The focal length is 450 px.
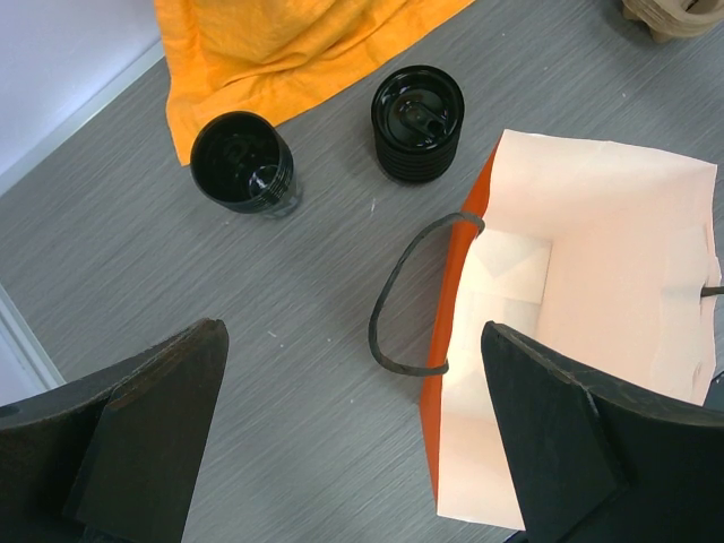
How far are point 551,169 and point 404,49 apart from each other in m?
0.35

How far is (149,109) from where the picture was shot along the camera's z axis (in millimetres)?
561

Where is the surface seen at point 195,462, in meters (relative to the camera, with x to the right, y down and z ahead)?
(-0.046, 0.052, 0.121)

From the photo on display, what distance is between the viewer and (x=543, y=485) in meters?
0.10

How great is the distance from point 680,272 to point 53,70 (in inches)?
26.05

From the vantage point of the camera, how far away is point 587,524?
8.2 centimetres

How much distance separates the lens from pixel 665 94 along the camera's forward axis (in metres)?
0.49

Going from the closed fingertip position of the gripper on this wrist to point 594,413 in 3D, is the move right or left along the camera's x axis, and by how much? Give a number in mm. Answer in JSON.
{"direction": "right", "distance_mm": 45}

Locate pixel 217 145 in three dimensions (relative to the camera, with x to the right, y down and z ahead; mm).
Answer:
(-143, -126, 435)

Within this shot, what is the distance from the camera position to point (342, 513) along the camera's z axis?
19.37 inches

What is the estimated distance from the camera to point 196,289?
533mm

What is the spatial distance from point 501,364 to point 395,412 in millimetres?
388

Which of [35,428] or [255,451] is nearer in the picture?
[35,428]

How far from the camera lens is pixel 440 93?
43.3cm

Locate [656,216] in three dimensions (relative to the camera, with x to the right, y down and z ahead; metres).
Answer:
(0.169, -0.033, 0.252)

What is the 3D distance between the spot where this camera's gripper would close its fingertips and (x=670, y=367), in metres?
0.19

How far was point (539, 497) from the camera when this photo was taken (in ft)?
0.34

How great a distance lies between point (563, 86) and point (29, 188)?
675 mm

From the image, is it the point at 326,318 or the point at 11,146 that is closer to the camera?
the point at 326,318

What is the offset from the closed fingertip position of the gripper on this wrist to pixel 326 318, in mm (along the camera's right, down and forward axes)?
(-39, 33, 363)

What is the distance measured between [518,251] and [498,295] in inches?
2.14

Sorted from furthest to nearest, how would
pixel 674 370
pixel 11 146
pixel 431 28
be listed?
pixel 11 146 > pixel 431 28 > pixel 674 370

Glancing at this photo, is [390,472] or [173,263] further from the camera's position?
[173,263]

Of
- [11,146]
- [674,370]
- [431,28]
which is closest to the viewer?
[674,370]

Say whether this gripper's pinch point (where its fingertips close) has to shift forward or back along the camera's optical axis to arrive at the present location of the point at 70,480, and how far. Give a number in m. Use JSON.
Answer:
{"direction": "back", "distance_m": 0.080}

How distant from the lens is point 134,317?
1.769ft

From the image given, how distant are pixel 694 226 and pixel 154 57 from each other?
0.61m
